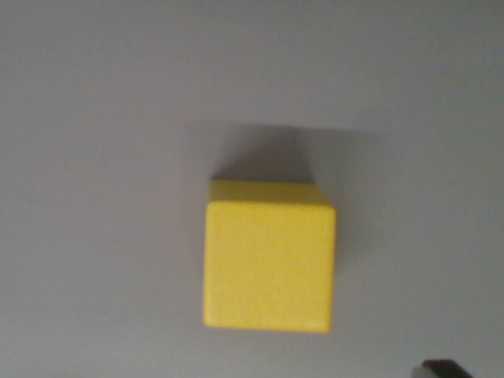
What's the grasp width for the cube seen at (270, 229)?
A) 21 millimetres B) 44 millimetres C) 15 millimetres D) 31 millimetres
B)
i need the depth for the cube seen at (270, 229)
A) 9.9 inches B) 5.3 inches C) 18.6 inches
A)
